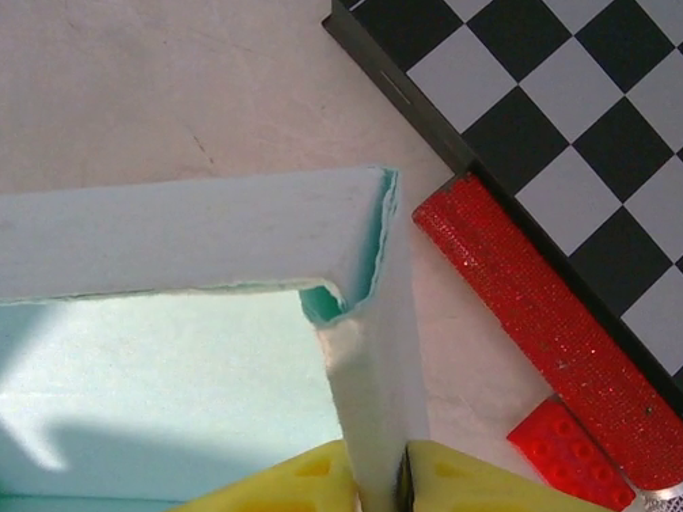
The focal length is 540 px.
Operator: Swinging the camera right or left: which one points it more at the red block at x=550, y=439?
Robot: right
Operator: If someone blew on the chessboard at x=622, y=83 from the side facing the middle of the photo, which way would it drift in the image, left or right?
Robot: right
